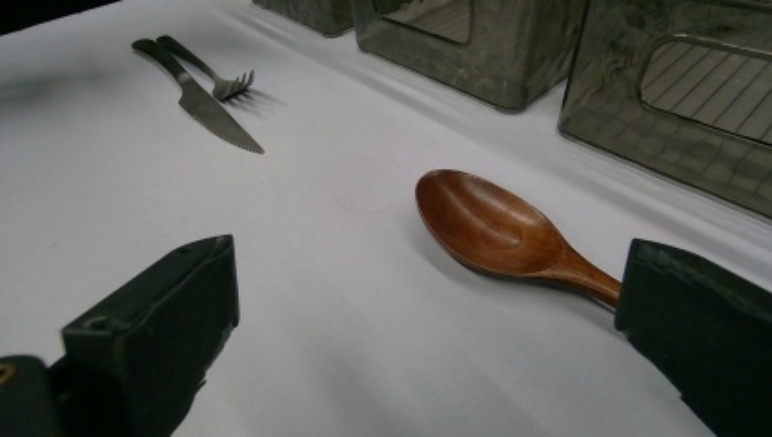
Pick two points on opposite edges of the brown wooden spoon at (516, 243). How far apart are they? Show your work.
Actual size: about 3.0 cm
Opposite edges: (501, 275), (534, 208)
Size in the image = sqrt((534 - 501)^2 + (275 - 208)^2) = 75 px
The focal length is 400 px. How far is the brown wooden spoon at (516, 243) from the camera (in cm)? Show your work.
Depth = focal length * actual size / size in the image = 400 * 3.0 / 75 = 16.0 cm
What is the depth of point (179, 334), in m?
0.07
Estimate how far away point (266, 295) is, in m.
0.16
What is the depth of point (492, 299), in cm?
15.0
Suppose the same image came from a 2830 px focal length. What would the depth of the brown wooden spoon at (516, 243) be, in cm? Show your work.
Depth = focal length * actual size / size in the image = 2830 * 3.0 / 75 = 113.2 cm
